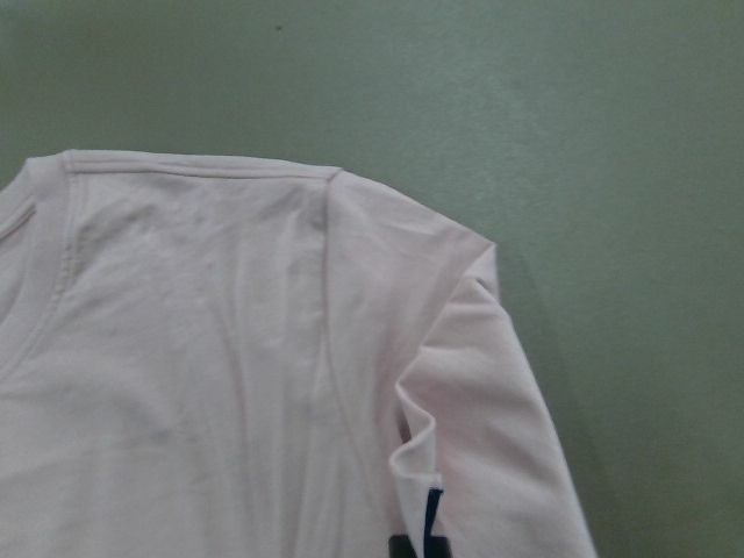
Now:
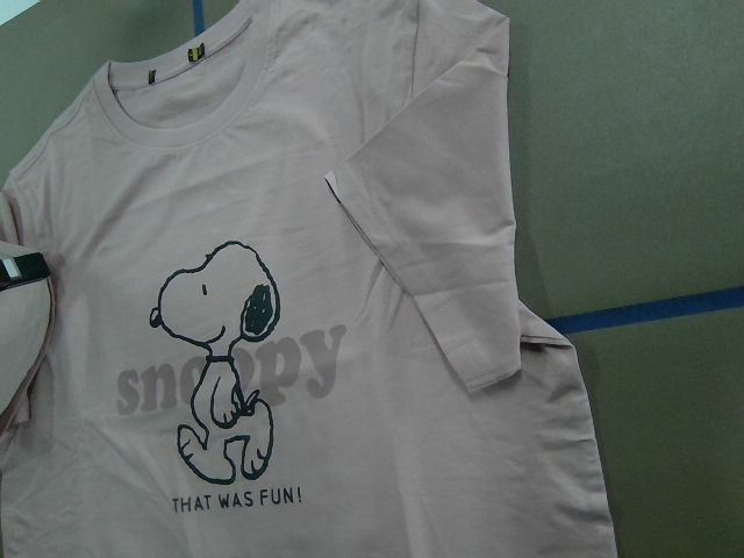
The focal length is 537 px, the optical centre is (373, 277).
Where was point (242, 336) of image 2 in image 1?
out of view
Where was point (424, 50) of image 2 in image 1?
[342, 277]
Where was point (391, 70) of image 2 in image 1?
[286, 306]
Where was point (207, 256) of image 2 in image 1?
out of view
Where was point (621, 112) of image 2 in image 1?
[682, 394]
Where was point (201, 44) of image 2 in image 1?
out of view
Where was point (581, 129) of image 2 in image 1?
[625, 422]
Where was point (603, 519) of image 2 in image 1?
out of view
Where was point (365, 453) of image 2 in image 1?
out of view
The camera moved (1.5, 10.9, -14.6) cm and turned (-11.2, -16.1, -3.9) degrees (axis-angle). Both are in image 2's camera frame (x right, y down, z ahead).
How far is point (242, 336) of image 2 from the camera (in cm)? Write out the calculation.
Same point in image 1: out of view, so can't triangulate
Depth ≈ 38.9 cm
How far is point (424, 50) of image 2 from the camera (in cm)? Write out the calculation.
Same point in image 1: (342, 277)
Lens distortion: small
Without the rotation = (342, 277) rotated by (11.2, 16.1, 3.9) degrees = (500, 172)
Parallax in y = 172 - 50 = 122 px
Pixels from centre = 172 - 277 = -105 px
Depth = (focal length · move down - pixels from centre · move ahead) / parallax = (537 · 10.9 - (-105) · (-14.6)) / 122 = (5853.3 - 1533) / 122 = 4320.3 / 122 = 35.4 cm
